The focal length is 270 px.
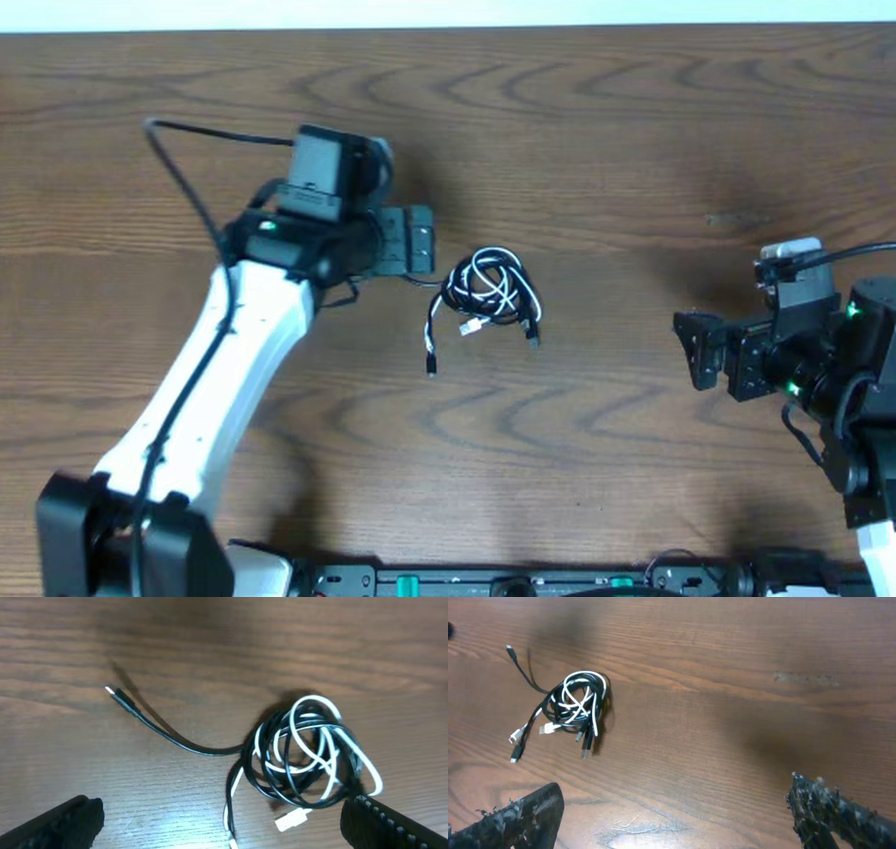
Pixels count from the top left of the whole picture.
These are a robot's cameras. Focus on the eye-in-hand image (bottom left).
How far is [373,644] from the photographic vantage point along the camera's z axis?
0.925 feet

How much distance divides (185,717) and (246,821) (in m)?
0.111

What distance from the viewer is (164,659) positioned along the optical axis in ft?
0.767

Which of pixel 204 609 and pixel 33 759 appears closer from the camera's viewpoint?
pixel 33 759

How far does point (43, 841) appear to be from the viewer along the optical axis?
70 mm

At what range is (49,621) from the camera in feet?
0.702

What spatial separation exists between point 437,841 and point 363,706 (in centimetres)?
24.0

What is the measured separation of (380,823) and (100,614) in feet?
0.789

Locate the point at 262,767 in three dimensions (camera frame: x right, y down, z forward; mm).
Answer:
(33, 38, 231)

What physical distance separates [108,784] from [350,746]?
0.710ft

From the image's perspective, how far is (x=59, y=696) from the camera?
21.6cm

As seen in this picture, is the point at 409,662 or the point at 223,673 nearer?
the point at 223,673

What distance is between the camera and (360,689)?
0.911 ft

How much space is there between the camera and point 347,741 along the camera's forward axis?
246 mm

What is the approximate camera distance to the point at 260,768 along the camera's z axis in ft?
0.830

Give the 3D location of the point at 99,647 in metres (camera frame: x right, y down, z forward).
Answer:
(-0.104, -0.063, 0.222)

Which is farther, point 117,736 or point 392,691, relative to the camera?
point 392,691
